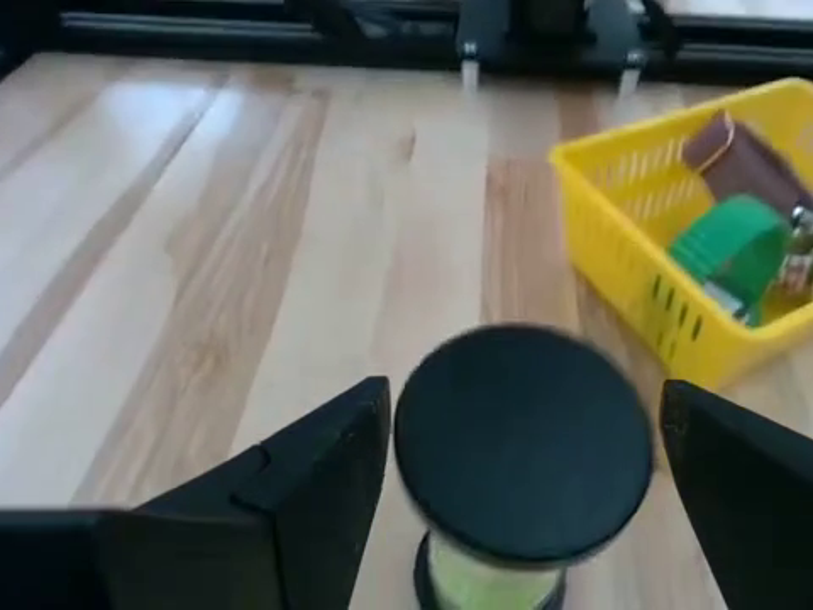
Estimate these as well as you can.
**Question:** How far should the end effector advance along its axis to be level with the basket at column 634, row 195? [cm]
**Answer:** 16.8 cm

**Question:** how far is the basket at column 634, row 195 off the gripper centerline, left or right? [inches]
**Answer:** right by 2.6 in

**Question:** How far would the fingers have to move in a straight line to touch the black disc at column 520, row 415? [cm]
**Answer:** 1.6 cm

